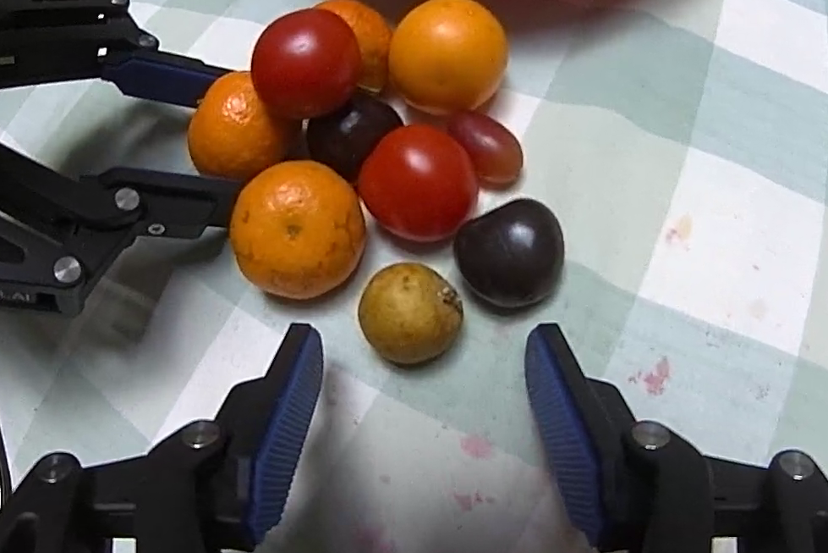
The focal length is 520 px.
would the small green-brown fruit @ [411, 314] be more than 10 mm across Yep.
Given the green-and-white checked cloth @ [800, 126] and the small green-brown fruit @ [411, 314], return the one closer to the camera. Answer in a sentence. That would be the small green-brown fruit.
